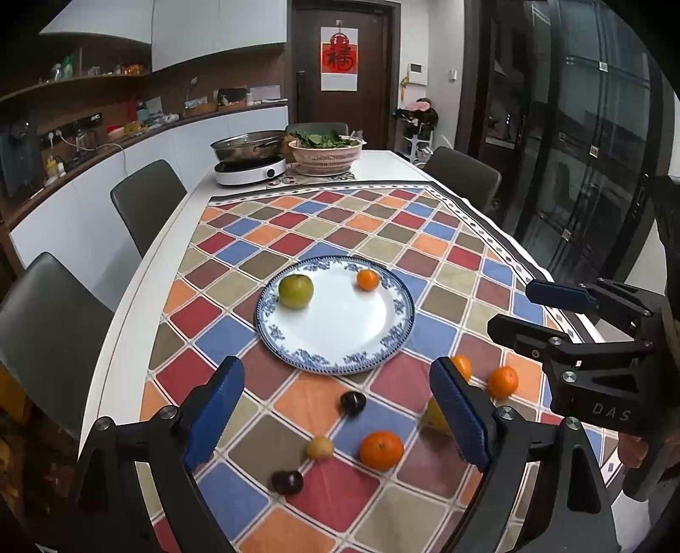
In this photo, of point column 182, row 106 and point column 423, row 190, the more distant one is point column 182, row 106.
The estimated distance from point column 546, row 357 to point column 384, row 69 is 266 cm.
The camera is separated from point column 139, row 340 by 31 cm.
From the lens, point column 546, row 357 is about 9 cm away.
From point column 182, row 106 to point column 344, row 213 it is 202 cm.
